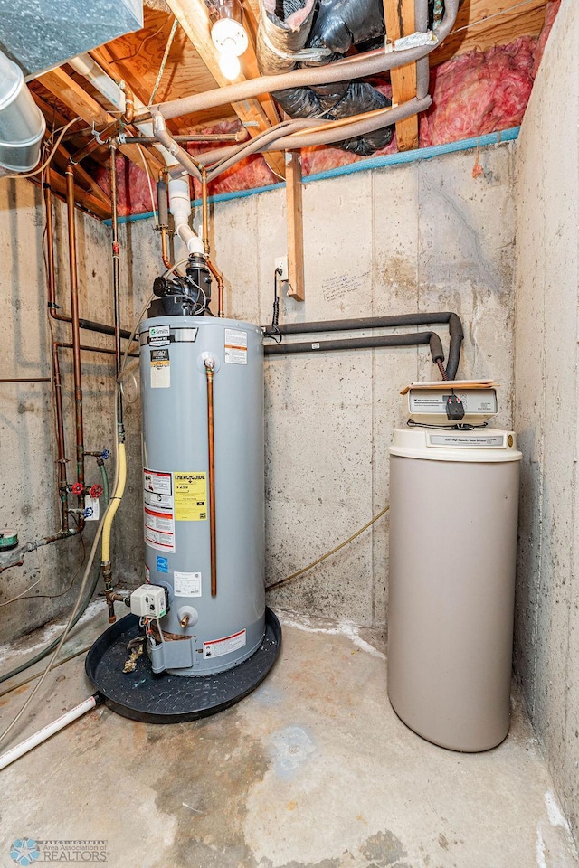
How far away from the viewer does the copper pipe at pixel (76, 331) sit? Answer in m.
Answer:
About 2.13 meters.
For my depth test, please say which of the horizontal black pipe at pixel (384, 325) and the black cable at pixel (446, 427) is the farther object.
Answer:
The horizontal black pipe, it's more distant.
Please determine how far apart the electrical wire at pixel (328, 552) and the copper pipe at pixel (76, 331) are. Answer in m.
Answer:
Around 1.67 meters, point to point.
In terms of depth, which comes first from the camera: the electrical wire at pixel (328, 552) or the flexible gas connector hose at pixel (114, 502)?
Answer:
That would be the flexible gas connector hose.
